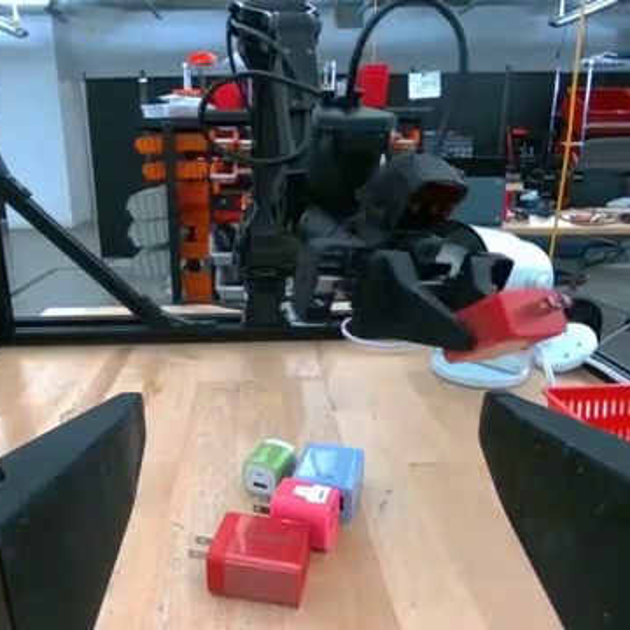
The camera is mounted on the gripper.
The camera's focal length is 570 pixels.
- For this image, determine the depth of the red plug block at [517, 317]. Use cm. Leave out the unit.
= 30.9
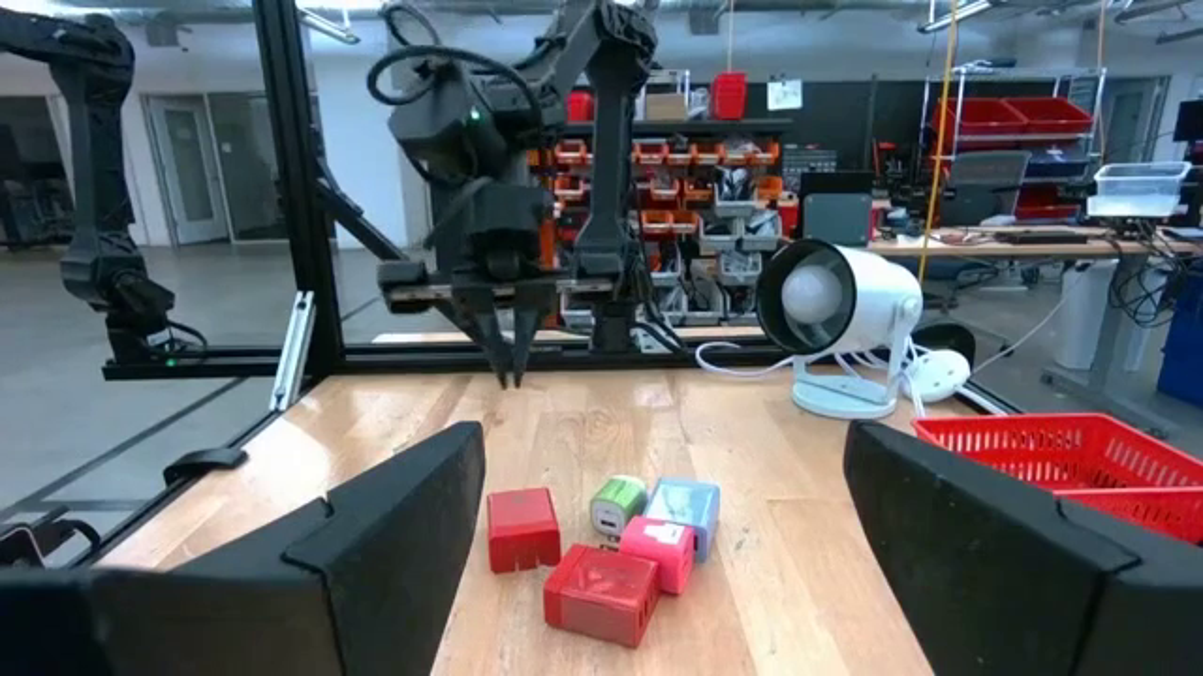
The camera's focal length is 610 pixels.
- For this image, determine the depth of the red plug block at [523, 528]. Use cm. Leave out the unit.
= 38.2
